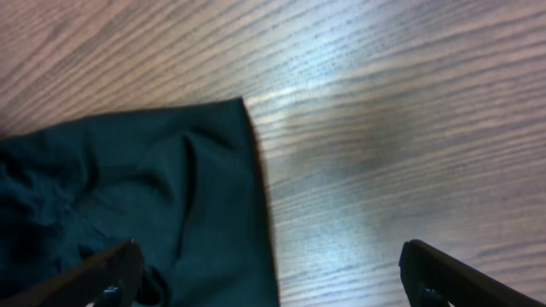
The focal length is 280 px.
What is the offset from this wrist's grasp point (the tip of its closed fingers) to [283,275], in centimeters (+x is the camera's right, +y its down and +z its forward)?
(1.3, 8.2, 16.7)

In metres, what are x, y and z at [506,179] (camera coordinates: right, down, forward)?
(0.169, 0.019, 0.196)

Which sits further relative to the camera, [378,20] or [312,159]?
[312,159]

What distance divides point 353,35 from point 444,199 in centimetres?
14.0

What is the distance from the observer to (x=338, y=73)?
204 millimetres

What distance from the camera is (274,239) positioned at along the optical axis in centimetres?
25.4

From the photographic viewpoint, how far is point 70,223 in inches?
11.36

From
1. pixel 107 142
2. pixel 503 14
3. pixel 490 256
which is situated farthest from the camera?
pixel 107 142

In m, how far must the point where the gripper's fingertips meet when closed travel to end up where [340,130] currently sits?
0.142

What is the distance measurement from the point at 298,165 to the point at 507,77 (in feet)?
0.505

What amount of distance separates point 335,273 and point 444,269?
0.193m

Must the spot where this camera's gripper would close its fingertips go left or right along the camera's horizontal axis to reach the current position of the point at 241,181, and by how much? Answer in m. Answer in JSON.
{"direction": "left", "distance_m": 0.025}

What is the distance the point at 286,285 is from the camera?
26.4cm

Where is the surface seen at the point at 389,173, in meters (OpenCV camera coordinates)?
(0.092, 0.016, 0.214)

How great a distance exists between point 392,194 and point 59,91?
1.054 feet

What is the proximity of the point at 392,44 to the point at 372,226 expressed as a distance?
0.141 metres

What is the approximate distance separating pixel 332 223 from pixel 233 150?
0.105m

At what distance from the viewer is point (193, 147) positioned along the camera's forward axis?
0.239 meters

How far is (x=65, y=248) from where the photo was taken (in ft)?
1.001

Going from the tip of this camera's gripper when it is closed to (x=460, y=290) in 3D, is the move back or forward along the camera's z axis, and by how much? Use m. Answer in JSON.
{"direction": "back", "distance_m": 0.028}

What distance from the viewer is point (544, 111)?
0.591ft

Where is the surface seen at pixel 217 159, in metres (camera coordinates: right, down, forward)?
(-0.046, 0.006, 0.240)

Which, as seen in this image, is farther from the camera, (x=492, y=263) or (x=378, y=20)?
(x=492, y=263)

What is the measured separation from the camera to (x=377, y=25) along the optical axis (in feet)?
0.624

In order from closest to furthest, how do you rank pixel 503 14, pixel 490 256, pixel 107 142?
pixel 503 14, pixel 490 256, pixel 107 142

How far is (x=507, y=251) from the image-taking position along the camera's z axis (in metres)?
0.208
